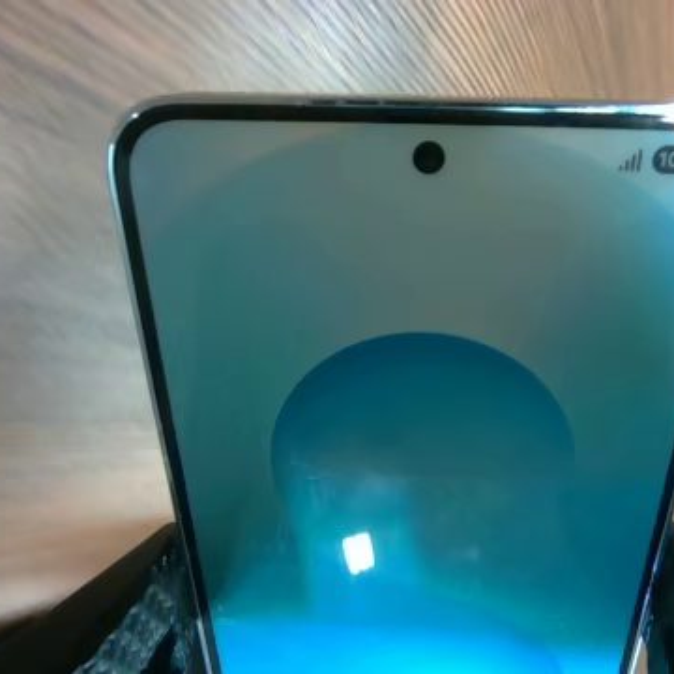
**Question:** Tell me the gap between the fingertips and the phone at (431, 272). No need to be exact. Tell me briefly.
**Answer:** Measured from the fingertips, the phone at (431, 272) is 2 inches away.

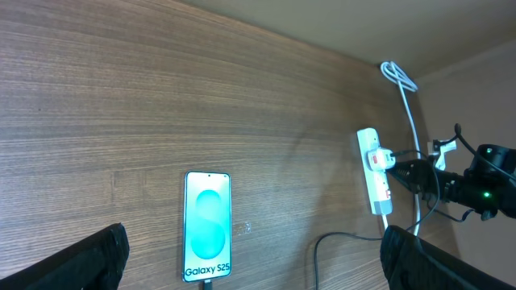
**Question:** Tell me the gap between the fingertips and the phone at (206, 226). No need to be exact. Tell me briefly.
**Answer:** Measured from the fingertips, the phone at (206, 226) is 11 inches away.

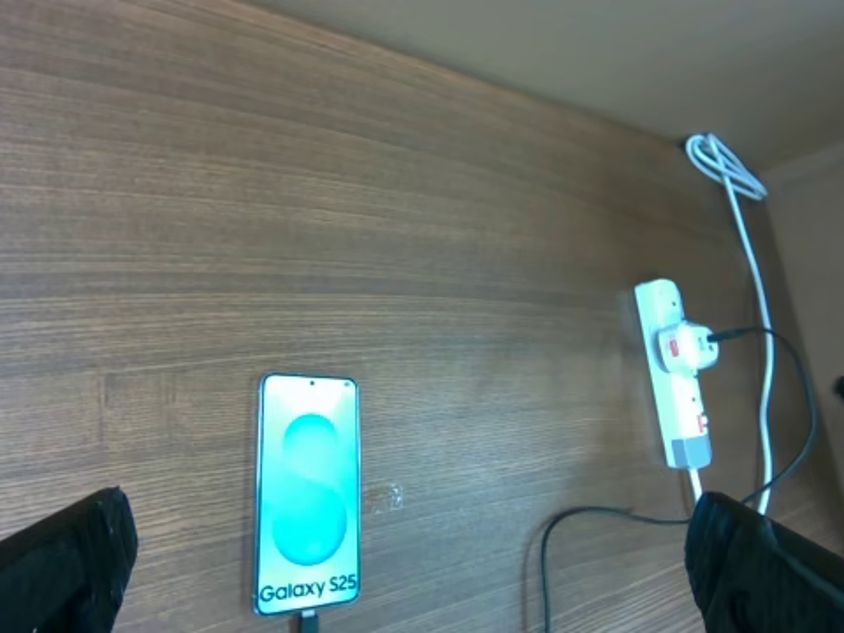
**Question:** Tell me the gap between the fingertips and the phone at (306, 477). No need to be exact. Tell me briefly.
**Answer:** Measured from the fingertips, the phone at (306, 477) is 11 inches away.

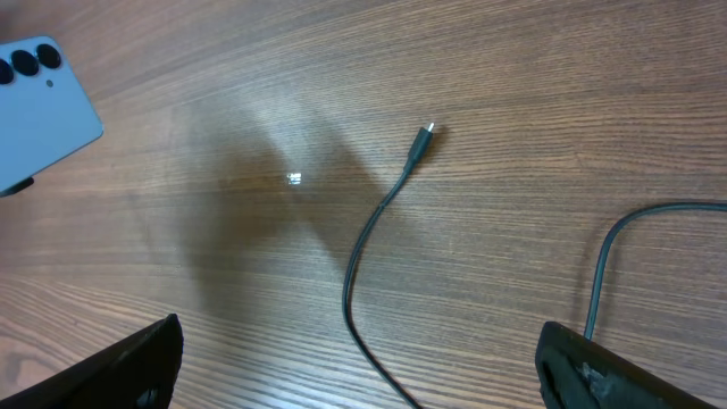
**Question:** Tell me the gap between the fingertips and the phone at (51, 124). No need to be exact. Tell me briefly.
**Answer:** Measured from the fingertips, the phone at (51, 124) is 10 inches away.

